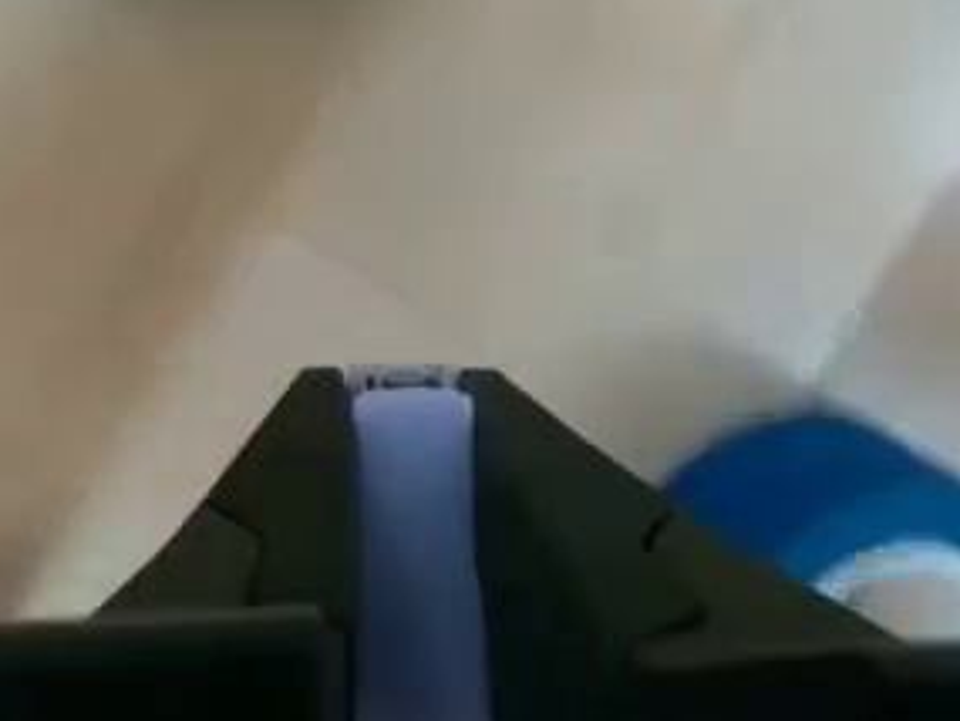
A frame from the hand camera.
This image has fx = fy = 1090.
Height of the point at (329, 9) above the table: 0 centimetres.
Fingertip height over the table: 3 centimetres.
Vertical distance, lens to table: 13 centimetres.
